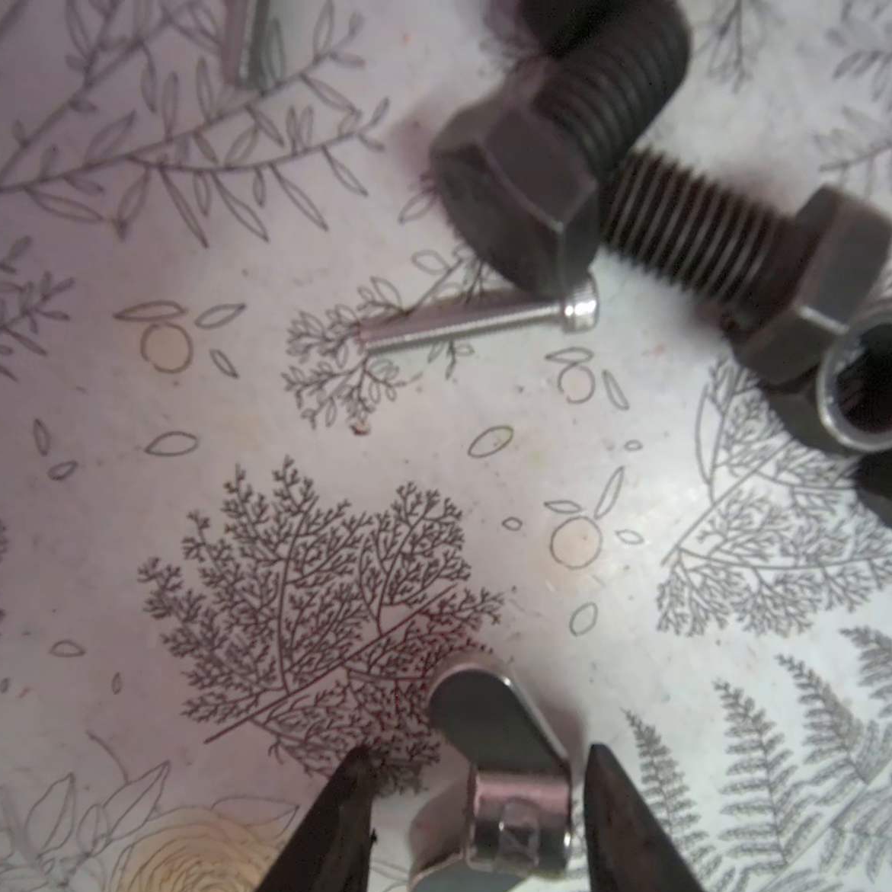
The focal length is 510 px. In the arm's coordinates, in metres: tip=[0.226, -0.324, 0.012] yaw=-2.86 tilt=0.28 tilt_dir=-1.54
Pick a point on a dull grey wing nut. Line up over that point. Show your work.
Dull grey wing nut: at (507, 807)
Spot straight below the gripper: (487, 762)
Gap right in the picture ≈ 0.002 m
Gap up in the picture ≈ 0.000 m
Picture right, in the arm's axes = (cos(yaw), sin(yaw)) = (cos(-2.86), sin(-2.86)) = (-0.961, -0.278)
Picture up, in the arm's axes = (-sin(yaw), cos(yaw)) = (0.278, -0.961)
Move = gap right × picture right + gap up × picture up = 0.002 × (-0.961, -0.278) + 0.000 × (0.278, -0.961) = (-0.002, -0.001) m
Goal = tip + move = (0.226, -0.324) + (-0.002, -0.001) = (0.224, -0.325) m
Distance to move = √((-0.002)² + (-0.001)²) = 0.002 m
Already lined up (within 0.02 m)? 0.002 < 0.02, so yes
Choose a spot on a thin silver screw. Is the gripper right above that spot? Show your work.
Thin silver screw: at (484, 321)
Spot straight below the gripper: (487, 762)
Gap right in the picture ≈ -0.001 m
Gap up in the picture ≈ 0.074 m
Picture right, in the arm's axes = (cos(yaw), sin(yaw)) = (cos(-2.86), sin(-2.86)) = (-0.961, -0.278)
Picture up, in the arm's axes = (-sin(yaw), cos(yaw)) = (0.278, -0.961)
Move = gap right × picture right + gap up × picture up = -0.001 × (-0.961, -0.278) + 0.074 × (0.278, -0.961) = (0.022, -0.071) m
Goal = tip + move = (0.226, -0.324) + (0.022, -0.071) = (0.248, -0.395) m
Distance to move = √(0.022² + (-0.071)²) = 0.074 m
Lined up (within 0.02 m)? 0.074 ≥ 0.02, so no
